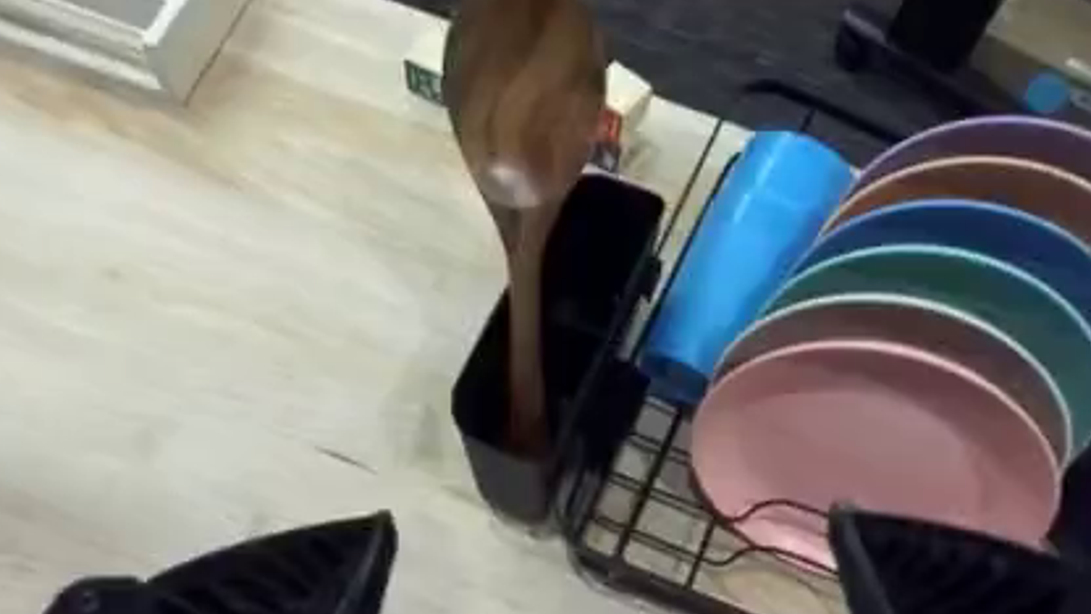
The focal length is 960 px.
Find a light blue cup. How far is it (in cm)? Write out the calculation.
Position in the image: (788, 179)
Edges: (653, 384), (816, 139)
Size in pixels = √((816 − 653)² + (384 − 139)²) = 294 px
Actual size ≈ 16.3 cm
Depth = focal length × actual size ÷ size in pixels = 960 × 16.3 ÷ 294 = 53.2 cm
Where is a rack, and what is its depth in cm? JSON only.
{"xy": [659, 549], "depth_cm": 53.7}
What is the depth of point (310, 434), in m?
0.54
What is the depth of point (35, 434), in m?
0.52
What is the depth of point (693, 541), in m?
0.54
